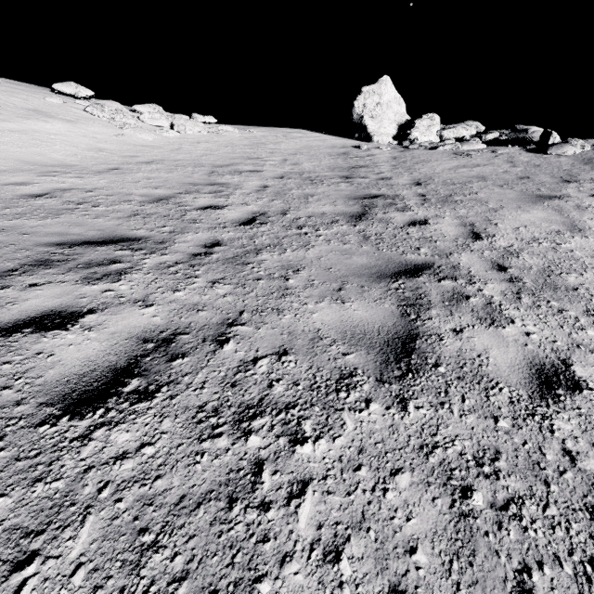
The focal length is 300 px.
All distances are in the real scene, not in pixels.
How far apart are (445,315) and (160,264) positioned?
329 centimetres

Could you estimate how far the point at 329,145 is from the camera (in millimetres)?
14484

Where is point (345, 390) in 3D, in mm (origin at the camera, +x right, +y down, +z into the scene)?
(341, 653, 2080)

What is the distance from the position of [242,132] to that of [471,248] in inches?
576

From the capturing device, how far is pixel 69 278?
3117 mm

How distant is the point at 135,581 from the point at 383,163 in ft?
41.6

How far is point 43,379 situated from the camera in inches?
77.5

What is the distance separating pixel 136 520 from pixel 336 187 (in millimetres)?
8209

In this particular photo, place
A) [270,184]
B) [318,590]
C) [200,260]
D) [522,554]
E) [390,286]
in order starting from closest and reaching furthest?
1. [318,590]
2. [522,554]
3. [390,286]
4. [200,260]
5. [270,184]

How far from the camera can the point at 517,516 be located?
1445 mm

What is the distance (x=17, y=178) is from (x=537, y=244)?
10.5m

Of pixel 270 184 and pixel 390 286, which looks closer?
pixel 390 286

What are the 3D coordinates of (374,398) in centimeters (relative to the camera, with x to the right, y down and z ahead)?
(53, 70, 203)

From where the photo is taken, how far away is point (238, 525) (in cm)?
133

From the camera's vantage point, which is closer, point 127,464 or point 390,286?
point 127,464

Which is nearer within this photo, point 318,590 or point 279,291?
point 318,590

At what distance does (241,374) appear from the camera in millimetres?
2145

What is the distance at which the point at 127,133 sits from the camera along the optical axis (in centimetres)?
1205

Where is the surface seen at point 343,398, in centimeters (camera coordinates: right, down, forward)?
(32, 69, 202)

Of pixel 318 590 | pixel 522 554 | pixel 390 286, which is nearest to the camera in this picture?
pixel 318 590

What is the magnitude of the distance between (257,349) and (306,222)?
380cm

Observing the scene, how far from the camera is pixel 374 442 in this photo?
1.75 m

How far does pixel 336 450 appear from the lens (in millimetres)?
1688
